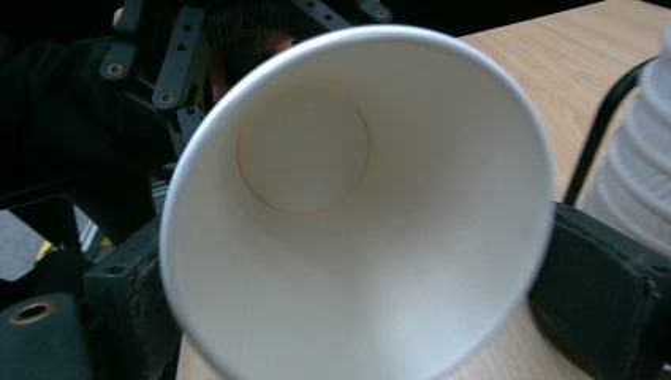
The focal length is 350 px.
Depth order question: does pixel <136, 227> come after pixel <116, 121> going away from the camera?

yep

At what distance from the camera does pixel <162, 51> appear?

139 millimeters

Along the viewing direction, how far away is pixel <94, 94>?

289 millimeters

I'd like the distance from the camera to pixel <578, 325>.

70 millimeters

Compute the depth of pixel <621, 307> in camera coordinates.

61 millimeters

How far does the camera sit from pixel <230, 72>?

180 millimeters

